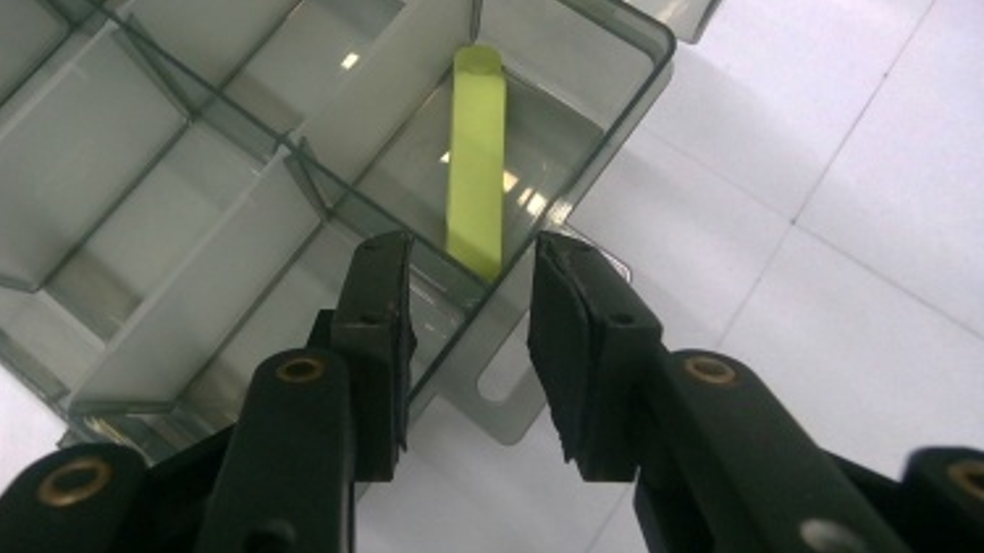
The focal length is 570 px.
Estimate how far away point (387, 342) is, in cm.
7.3
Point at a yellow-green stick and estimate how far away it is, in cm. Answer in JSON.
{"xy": [476, 155], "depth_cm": 13.8}
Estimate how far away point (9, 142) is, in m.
0.115
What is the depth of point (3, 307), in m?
0.142
